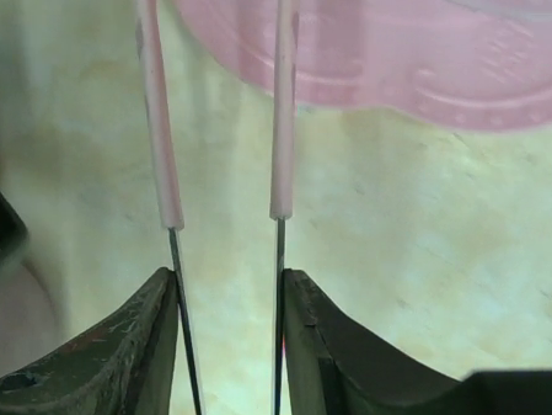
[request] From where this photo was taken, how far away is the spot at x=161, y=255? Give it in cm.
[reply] 22.1 cm.
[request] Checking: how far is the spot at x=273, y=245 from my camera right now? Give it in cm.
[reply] 21.9 cm.
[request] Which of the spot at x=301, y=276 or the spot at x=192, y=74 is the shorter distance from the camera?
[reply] The spot at x=301, y=276.
